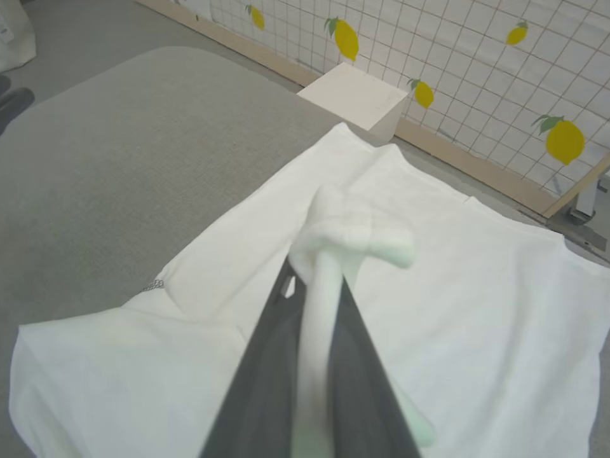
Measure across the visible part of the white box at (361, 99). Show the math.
Actual span ≈ 24.6 cm
Edges: (319, 78), (399, 118)
Apparent span = sqrt((399 - 319)^2 + (118 - 78)^2) = 89 px
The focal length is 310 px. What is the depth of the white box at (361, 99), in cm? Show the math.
Distance from the camera = focal length * actual span / apparent span = 310 * 24.6 / 89 = 85.7 cm
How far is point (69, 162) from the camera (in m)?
0.361
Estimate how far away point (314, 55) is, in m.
0.964
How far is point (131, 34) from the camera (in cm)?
125.0
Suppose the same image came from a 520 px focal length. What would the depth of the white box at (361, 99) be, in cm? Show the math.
Distance from the camera = focal length * actual span / apparent span = 520 * 24.6 / 89 = 143.7 cm
